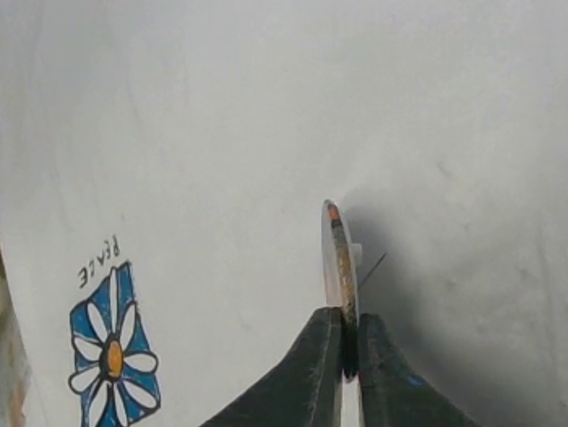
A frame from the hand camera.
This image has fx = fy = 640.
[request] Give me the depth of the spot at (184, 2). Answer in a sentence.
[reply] The distance between the lens and the spot at (184, 2) is 23.2 centimetres.
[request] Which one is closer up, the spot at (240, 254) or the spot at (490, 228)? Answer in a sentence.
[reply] Looking at the spot at (240, 254) and the spot at (490, 228), the camera sits closer to the spot at (490, 228).
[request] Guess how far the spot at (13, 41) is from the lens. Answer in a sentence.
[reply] The camera's distance to the spot at (13, 41) comes out to 42.7 centimetres.
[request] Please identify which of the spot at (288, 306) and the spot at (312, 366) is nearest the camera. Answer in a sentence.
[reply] Between the spot at (288, 306) and the spot at (312, 366), the lens is nearest to the spot at (312, 366).
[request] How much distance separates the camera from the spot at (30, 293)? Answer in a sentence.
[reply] The spot at (30, 293) appears at a camera distance of 37.4 centimetres.
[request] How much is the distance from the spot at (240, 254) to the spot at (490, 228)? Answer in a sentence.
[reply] The distance separating the spot at (240, 254) and the spot at (490, 228) is roughly 10.1 centimetres.
